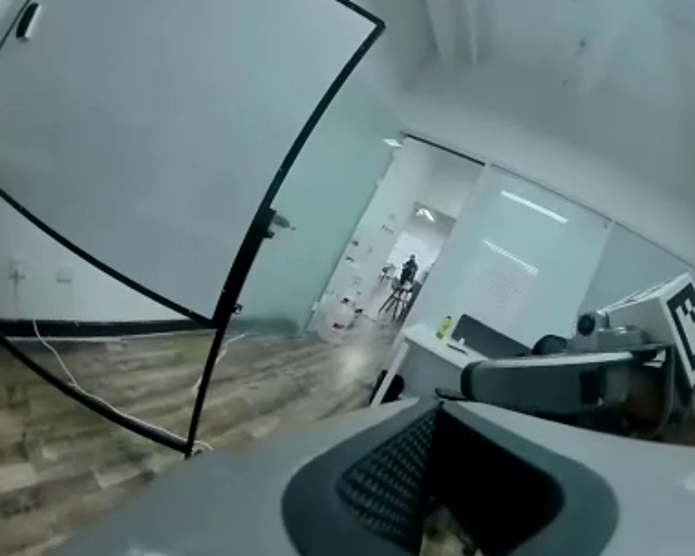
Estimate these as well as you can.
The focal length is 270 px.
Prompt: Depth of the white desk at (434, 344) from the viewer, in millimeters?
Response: 2136 millimeters

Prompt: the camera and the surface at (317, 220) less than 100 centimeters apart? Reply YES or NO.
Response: NO

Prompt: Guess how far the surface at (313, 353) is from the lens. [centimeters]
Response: 302.0 centimeters

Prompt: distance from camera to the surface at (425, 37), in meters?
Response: 2.480 meters

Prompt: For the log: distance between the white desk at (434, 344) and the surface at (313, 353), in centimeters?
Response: 140.5 centimeters

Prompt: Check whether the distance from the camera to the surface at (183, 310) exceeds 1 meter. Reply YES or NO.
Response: NO

